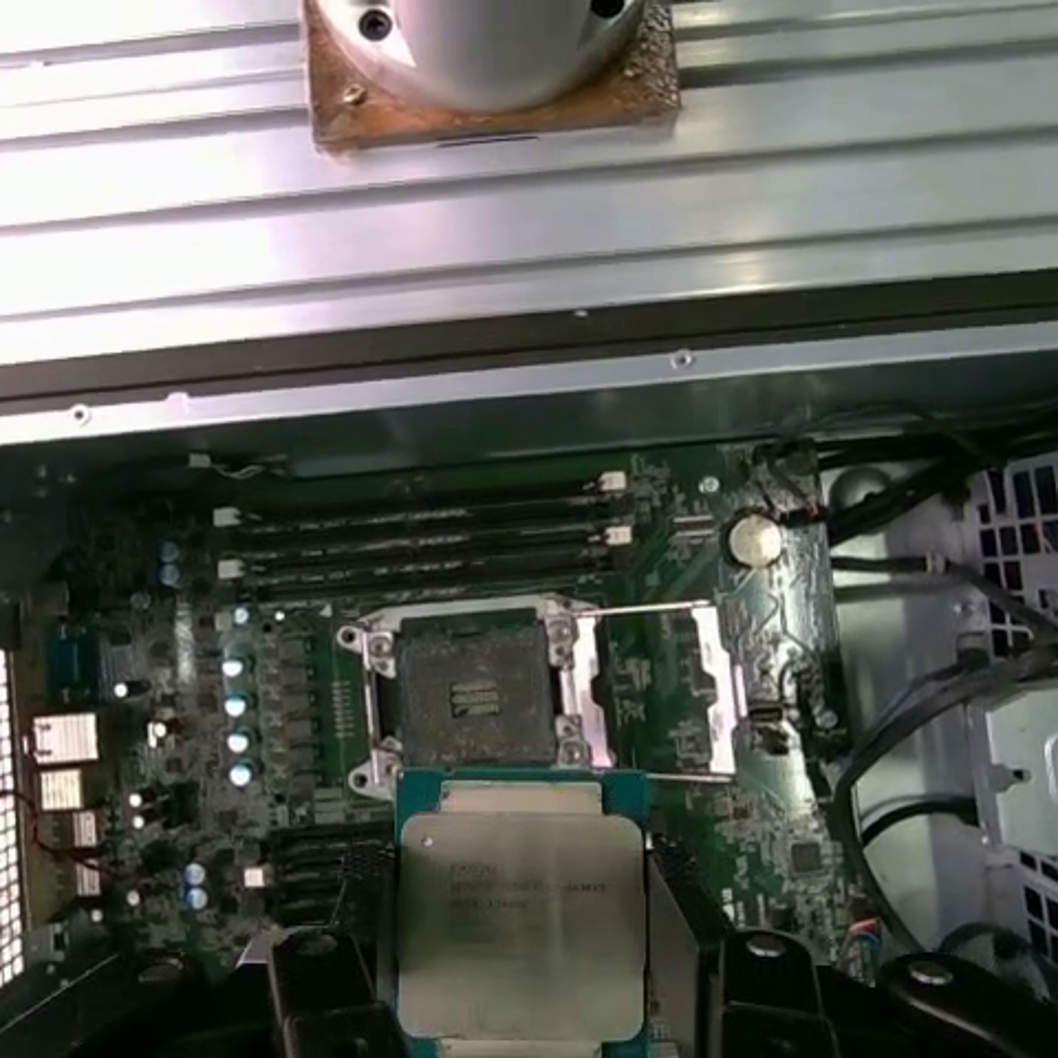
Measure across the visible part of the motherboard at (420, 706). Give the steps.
Real size ≈ 30.2 cm
Endpoints: (37, 712), (839, 700)
Apparent size = √((839 - 37)² + (712 - 700)²) = 802 px
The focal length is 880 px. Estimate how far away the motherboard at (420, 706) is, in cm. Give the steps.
Distance from the camera = focal length × real size / apparent size = 880 × 30.2 / 802 = 33.1 cm
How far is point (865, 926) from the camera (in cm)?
31.4
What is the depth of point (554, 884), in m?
0.150
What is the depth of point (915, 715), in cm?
28.2
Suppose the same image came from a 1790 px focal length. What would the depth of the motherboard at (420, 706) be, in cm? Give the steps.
Distance from the camera = focal length × real size / apparent size = 1790 × 30.2 / 802 = 67.4 cm
